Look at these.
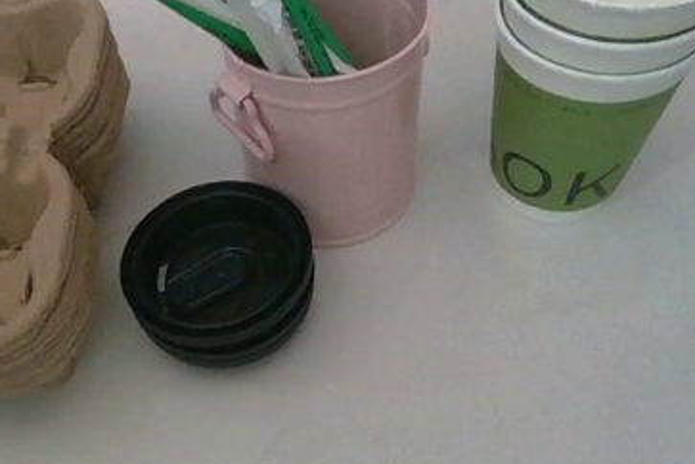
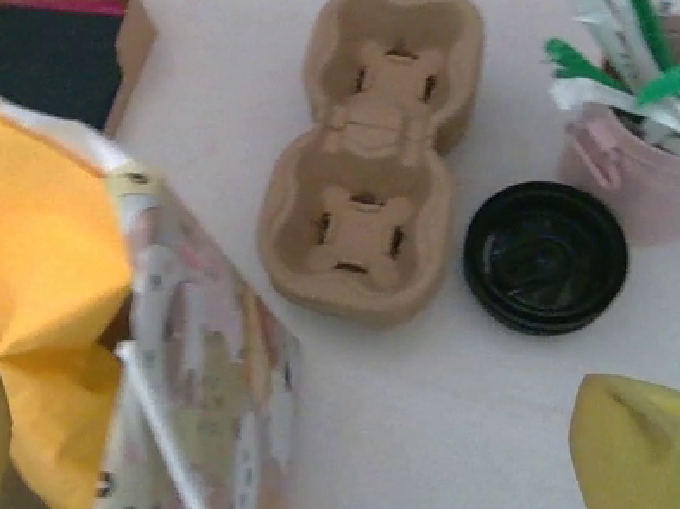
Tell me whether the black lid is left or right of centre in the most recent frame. Right.
